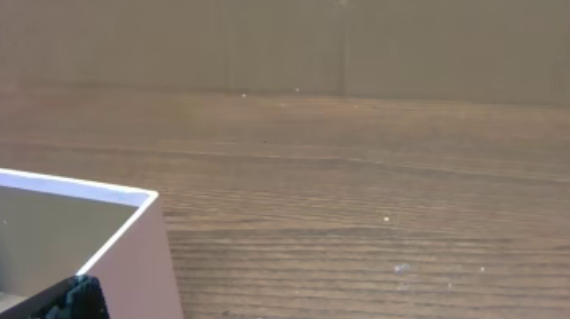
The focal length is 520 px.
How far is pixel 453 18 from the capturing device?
55.0 cm

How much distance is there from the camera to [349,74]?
618 millimetres

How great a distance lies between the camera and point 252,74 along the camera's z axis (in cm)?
65.1

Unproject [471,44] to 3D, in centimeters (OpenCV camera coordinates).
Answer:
(21.0, -13.0, 55.9)

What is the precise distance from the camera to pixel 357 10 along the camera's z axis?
22.63 inches

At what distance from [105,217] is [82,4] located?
17.26 inches

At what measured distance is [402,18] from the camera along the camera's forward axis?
0.566m

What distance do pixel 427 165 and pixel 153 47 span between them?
1.250ft

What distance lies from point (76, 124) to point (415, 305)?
0.447 meters

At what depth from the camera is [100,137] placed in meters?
0.587

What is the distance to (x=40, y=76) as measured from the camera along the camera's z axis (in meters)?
0.734

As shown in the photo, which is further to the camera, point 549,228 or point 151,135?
point 151,135

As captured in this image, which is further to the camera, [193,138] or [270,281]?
[193,138]

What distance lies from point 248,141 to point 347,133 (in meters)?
0.104

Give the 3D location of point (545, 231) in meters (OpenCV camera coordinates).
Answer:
(0.202, 0.057, 0.388)

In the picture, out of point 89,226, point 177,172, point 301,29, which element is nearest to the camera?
point 89,226

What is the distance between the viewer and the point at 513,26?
53.7 cm

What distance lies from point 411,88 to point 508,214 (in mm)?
236

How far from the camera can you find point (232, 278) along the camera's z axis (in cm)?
37.9

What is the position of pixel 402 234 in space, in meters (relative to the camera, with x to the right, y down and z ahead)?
(0.091, 0.058, 0.401)

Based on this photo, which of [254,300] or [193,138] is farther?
[193,138]

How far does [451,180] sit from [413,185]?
3.6 centimetres

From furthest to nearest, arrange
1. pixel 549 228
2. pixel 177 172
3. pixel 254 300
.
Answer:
pixel 177 172
pixel 549 228
pixel 254 300
